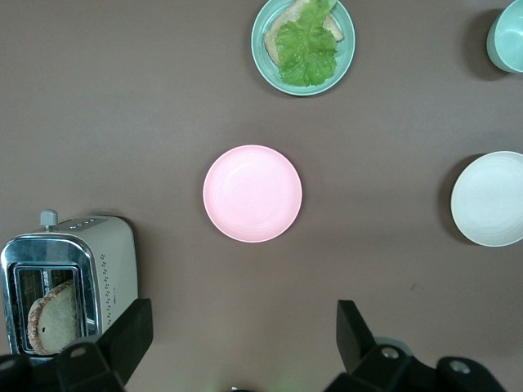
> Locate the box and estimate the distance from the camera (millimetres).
I can't spot any box.
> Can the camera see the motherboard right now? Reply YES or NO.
NO.
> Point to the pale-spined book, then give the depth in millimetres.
I can't spot any pale-spined book.
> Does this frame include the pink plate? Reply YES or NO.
YES.
